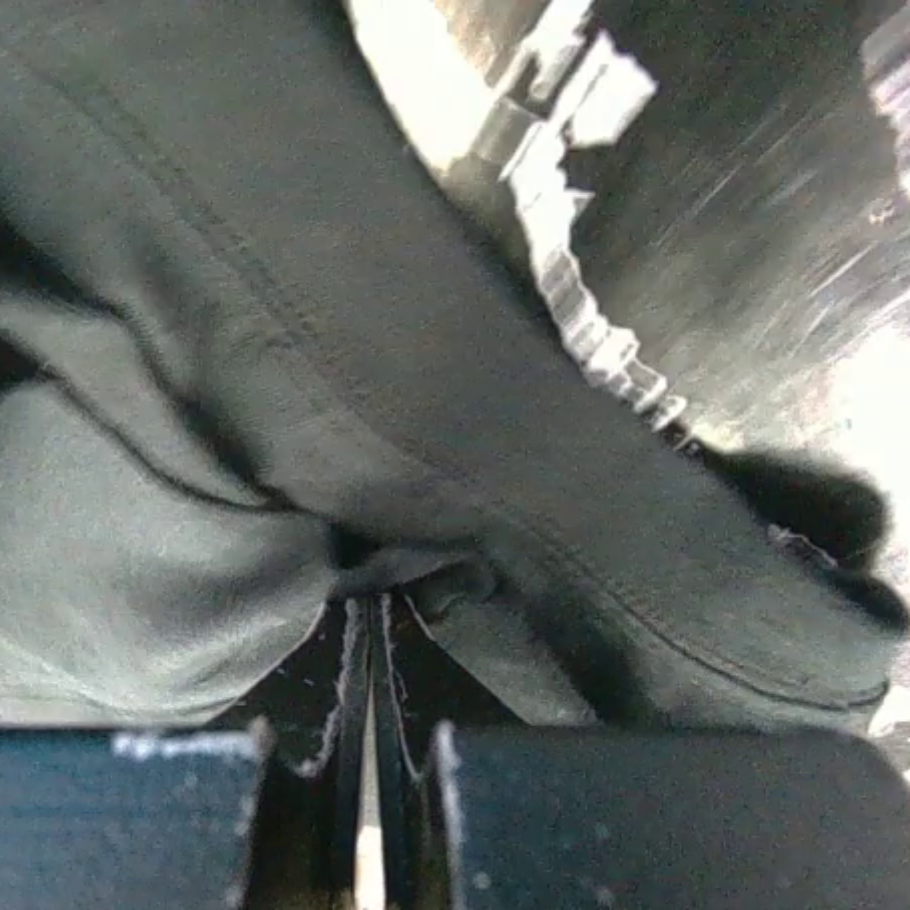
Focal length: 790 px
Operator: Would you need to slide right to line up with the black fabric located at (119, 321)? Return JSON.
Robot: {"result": false}
